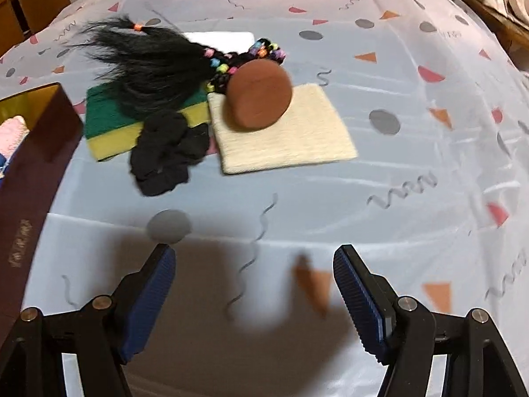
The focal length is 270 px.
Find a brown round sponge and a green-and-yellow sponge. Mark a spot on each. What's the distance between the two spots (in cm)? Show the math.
Brown round sponge: at (259, 95), depth ~ 17.4 cm
Green-and-yellow sponge: at (114, 127), depth ~ 18.3 cm
Gap in the image plane ~ 10.9 cm
Depth gap = 18.3 - 17.4 = 0.9 cm
Straight-line distance = sqrt(gap in the image plane**2 + depth gap**2) = sqrt(10.9**2 + 0.9**2) = 10.9 cm
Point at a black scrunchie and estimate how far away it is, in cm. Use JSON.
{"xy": [167, 153], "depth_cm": 16.8}
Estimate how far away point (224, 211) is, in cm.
17.4
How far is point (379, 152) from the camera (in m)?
0.201
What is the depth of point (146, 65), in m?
0.176
